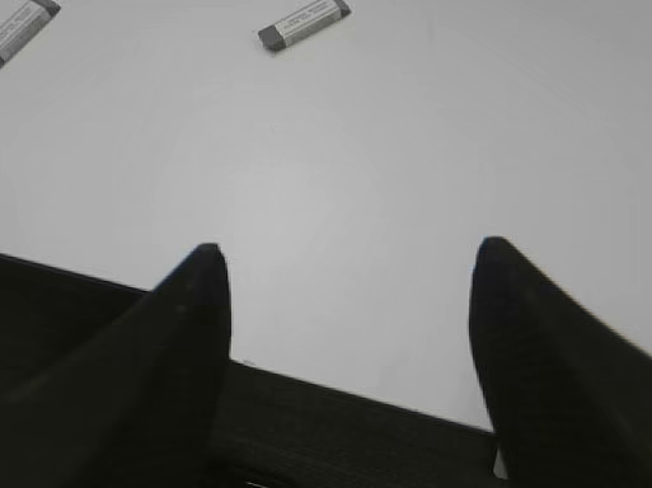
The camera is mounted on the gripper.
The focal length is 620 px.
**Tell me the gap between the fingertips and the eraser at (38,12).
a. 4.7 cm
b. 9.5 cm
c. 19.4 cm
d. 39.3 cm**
d

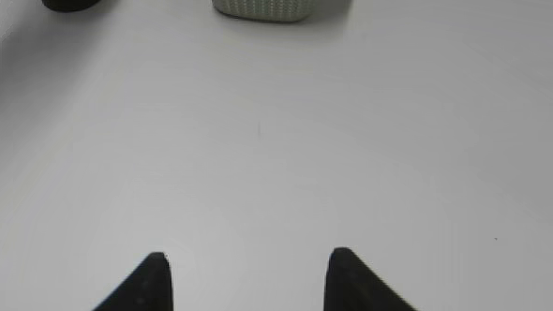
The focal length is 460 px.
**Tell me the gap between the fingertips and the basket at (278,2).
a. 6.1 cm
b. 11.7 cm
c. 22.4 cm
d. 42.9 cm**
d

